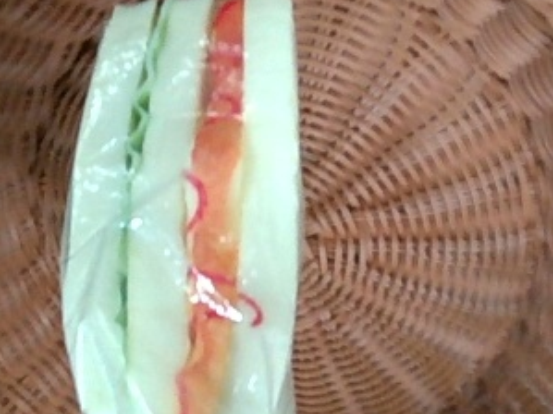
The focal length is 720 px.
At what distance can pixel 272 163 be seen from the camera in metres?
0.16

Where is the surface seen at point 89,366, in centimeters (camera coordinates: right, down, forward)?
(-3.9, 3.3, 14.9)

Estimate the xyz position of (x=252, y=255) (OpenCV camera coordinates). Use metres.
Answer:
(-0.005, 0.011, 0.155)

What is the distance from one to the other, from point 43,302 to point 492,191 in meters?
0.20

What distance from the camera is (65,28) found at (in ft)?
0.92

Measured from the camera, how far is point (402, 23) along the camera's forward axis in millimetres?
263

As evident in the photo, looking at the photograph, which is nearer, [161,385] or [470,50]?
[161,385]

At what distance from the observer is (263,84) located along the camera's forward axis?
0.17 m

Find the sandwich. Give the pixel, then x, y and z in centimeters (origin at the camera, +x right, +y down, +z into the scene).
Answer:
(185, 289), at (-1.9, 1.7, 15.0)

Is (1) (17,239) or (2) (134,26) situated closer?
(2) (134,26)

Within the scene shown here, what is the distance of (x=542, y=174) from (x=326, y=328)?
4.28 inches

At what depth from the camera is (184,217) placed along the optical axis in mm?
157

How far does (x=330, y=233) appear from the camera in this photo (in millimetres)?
293

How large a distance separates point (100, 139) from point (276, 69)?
0.151 feet

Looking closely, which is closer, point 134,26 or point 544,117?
point 134,26

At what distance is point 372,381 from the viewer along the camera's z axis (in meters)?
0.32

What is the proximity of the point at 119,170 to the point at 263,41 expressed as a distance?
4.9cm

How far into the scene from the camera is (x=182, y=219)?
0.16 metres
